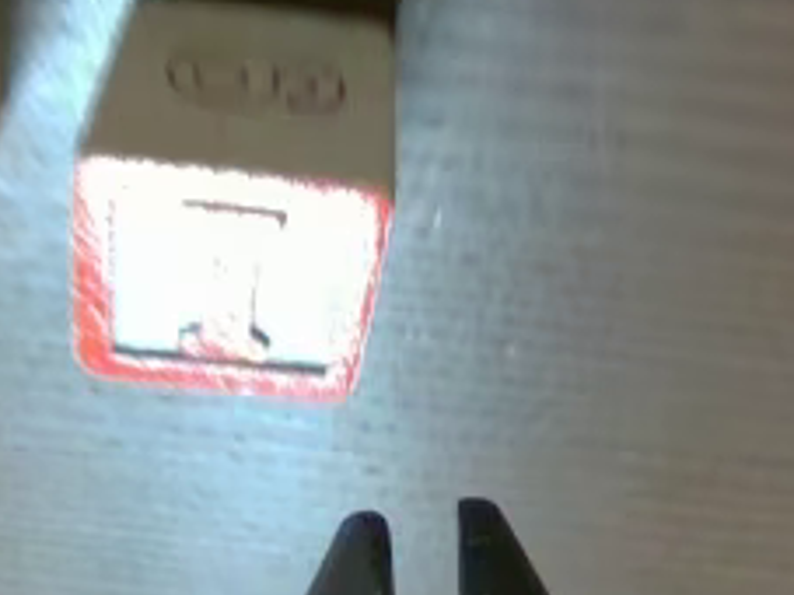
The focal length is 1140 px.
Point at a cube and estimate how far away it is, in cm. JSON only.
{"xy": [236, 166], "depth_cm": 10.2}
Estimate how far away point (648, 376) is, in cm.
16.5
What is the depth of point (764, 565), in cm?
19.5
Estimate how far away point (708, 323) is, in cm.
15.8
